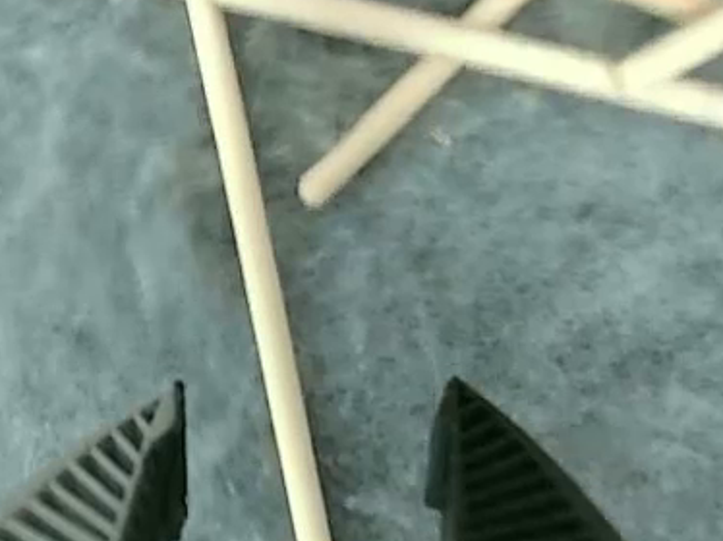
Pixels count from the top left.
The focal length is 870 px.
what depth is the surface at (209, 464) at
14.4 cm.
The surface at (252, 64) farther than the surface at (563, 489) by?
3.4 cm.
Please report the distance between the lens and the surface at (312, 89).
14.0 cm.
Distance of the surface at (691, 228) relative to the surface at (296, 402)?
6.8 cm.
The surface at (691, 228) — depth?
14.4 cm.
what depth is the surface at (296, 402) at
14.1 cm.
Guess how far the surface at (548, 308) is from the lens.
14.4 cm.
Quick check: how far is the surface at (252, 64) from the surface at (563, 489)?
7.9 cm.
